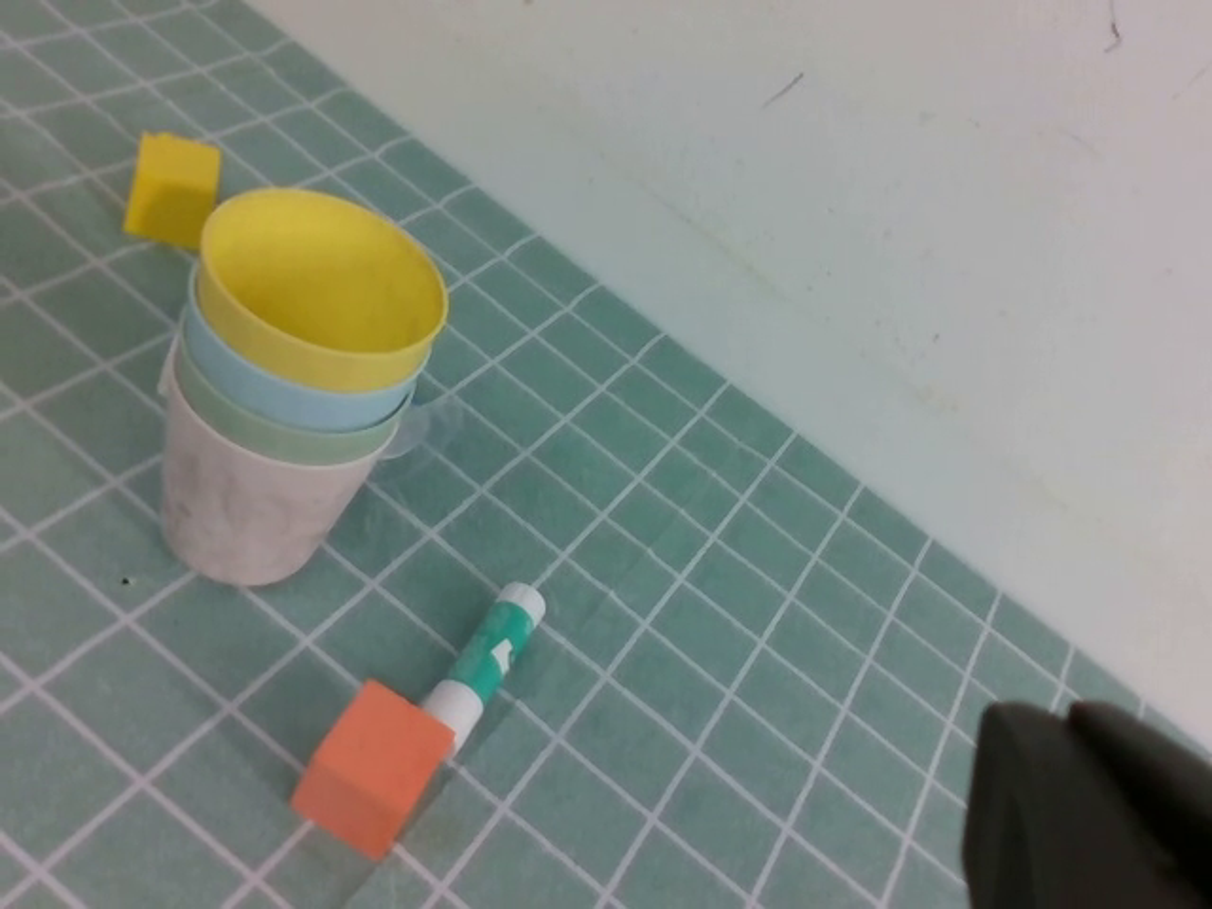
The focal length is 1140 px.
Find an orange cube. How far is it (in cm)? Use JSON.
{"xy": [375, 762], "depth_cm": 36.7}
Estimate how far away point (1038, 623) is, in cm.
63.0
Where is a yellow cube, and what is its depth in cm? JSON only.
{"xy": [175, 188], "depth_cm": 52.0}
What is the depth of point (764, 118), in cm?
58.2
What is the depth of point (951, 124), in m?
0.54
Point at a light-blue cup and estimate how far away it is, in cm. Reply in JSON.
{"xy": [296, 406], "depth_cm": 34.3}
